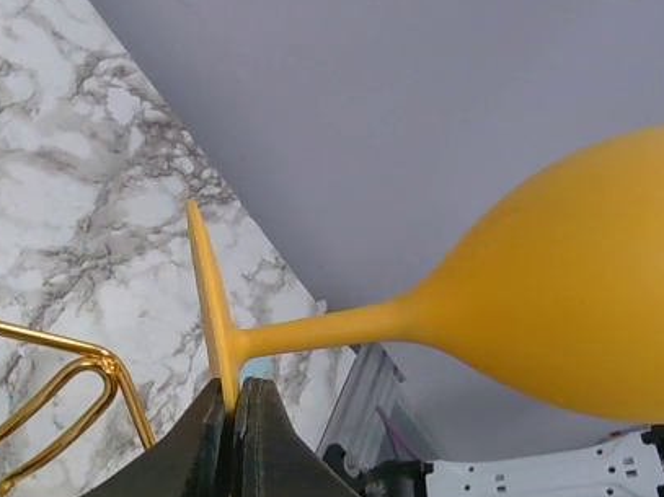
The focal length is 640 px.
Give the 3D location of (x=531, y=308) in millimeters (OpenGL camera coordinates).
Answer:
(48, -15, -160)

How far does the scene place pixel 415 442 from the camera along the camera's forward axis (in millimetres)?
897

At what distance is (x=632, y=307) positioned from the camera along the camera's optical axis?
15.3 cm

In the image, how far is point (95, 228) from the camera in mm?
599

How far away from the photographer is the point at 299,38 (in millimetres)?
747

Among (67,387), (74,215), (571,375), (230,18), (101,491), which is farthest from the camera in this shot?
(230,18)

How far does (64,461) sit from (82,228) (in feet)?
0.724

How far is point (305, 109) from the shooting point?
78.4 centimetres

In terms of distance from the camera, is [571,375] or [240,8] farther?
[240,8]

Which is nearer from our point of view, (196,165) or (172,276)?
(172,276)

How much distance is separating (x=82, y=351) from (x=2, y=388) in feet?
1.066

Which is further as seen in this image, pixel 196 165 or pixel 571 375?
pixel 196 165

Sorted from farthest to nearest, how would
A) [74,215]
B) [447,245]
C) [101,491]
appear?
[447,245], [74,215], [101,491]

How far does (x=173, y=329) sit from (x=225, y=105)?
0.315m

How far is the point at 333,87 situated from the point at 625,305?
25.36 inches

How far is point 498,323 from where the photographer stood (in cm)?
16.4

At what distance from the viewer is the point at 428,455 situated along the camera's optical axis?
912 millimetres

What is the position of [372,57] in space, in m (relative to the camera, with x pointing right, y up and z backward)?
(0.043, 0.209, -0.737)

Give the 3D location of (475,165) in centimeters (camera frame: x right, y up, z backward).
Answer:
(16.1, 9.3, -76.1)

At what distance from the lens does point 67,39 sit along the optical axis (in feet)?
2.225

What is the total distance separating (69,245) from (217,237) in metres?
0.207

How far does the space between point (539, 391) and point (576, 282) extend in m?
0.032

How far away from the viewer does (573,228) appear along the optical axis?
0.531ft
